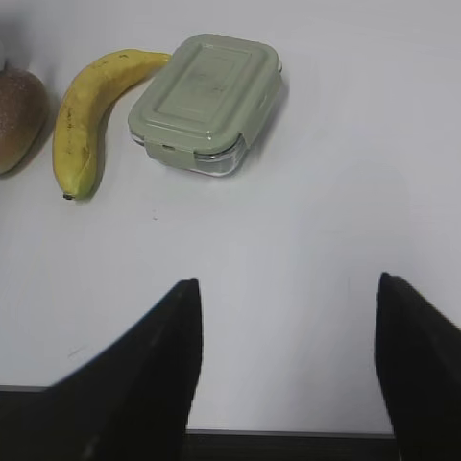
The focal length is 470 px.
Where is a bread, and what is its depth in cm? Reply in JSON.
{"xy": [15, 103], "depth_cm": 42.7}
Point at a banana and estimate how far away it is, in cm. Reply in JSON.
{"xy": [108, 77], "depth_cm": 47.5}
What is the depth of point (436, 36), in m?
0.530
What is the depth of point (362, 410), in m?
0.320
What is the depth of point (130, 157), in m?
0.456
